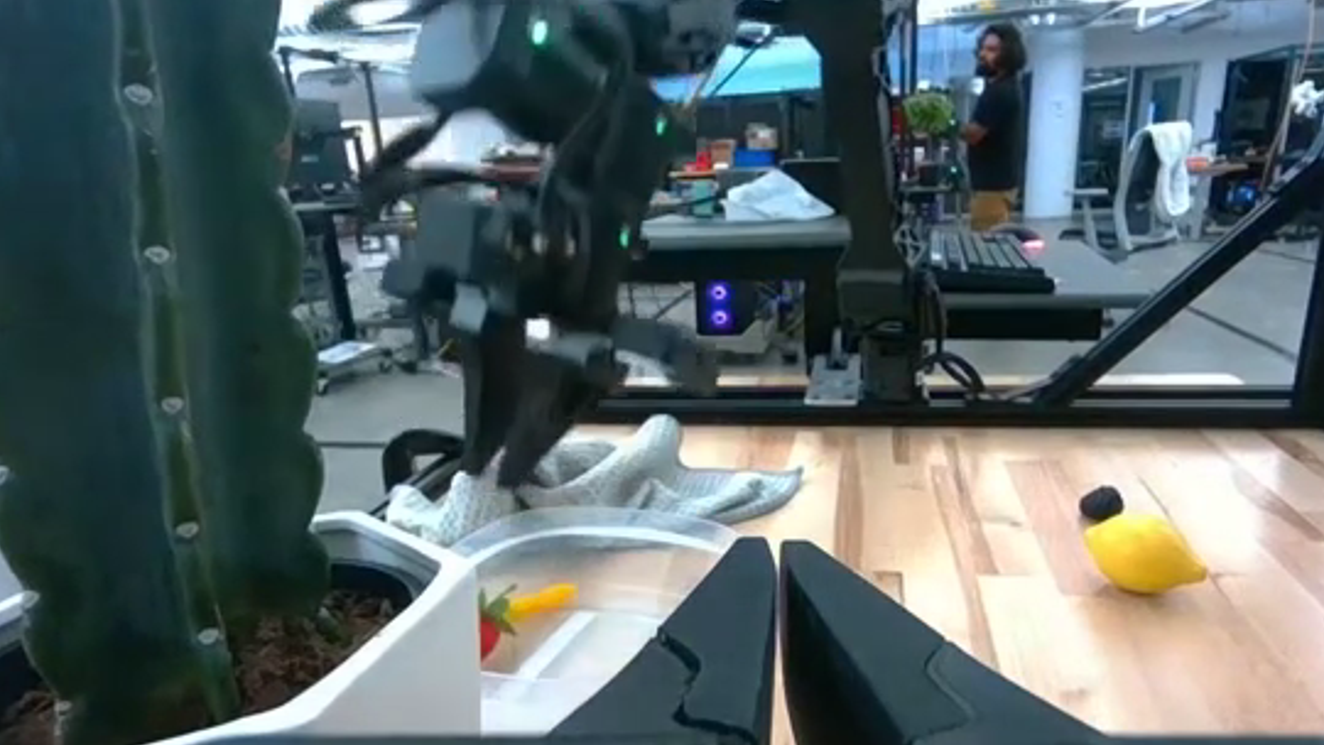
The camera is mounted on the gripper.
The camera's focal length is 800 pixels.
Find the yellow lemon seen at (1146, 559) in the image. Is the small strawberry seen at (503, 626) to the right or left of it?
left
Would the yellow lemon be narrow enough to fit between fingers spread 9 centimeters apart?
Yes
